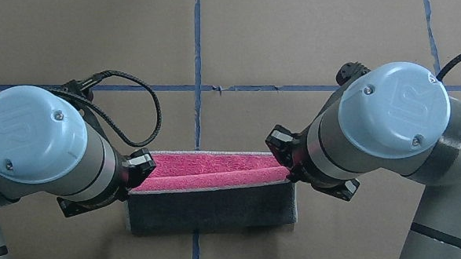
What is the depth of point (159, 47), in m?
0.925
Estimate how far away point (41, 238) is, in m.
0.808
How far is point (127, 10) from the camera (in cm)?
94.8
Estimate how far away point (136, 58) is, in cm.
91.7
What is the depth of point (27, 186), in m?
0.459
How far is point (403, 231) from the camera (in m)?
0.817
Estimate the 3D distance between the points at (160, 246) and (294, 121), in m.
0.291
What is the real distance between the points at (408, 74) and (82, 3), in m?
0.670
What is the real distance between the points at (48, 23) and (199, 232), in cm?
44.6
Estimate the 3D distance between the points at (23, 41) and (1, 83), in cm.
8.5
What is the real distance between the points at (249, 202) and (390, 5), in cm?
44.7
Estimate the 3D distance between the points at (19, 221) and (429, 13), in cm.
75.8
